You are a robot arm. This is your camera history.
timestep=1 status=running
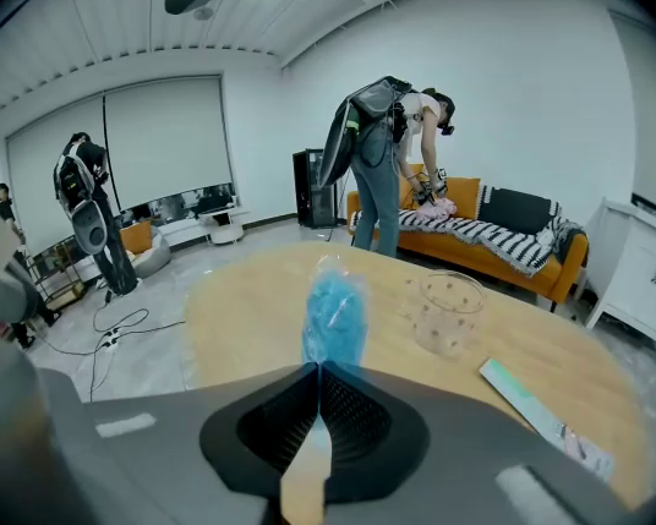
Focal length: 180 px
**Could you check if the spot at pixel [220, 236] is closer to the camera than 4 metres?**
Yes.

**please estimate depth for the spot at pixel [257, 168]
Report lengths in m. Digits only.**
2.75

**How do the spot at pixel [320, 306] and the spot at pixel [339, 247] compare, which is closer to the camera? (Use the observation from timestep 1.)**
spot at pixel [320, 306]

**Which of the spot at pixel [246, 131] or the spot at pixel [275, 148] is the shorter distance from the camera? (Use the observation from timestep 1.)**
spot at pixel [246, 131]

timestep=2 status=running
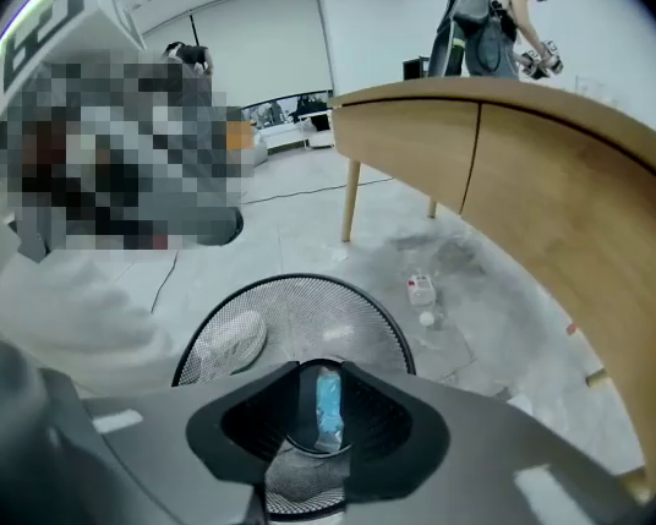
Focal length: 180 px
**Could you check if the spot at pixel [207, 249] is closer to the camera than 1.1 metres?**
Yes.

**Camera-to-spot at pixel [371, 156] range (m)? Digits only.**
0.31

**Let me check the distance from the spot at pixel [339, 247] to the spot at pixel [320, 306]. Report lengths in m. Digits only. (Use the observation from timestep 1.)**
0.47

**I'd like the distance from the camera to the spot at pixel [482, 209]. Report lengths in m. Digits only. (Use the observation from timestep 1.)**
1.20

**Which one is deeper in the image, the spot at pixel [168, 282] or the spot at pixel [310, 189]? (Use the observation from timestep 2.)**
spot at pixel [310, 189]

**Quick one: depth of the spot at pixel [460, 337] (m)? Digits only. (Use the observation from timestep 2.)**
0.37

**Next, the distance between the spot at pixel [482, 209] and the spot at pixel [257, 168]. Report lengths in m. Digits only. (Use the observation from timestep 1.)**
3.03

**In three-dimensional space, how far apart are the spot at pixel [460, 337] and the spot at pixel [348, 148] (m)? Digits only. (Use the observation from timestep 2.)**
0.51

